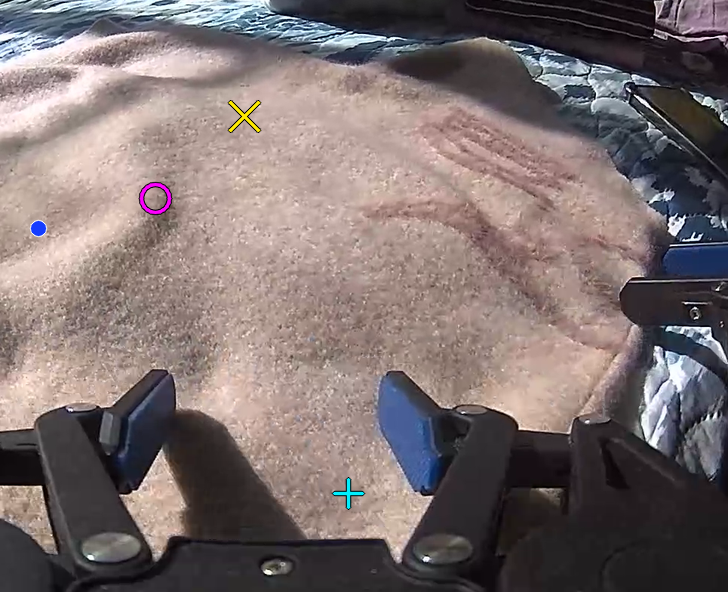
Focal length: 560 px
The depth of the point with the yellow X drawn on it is 27.9 cm.
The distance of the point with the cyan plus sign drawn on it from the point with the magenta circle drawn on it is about 14.3 cm.
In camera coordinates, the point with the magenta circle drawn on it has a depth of 21.6 cm.
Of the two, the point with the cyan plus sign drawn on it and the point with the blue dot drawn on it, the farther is the point with the blue dot drawn on it.
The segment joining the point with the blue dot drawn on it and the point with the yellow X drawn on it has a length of 12.5 cm.
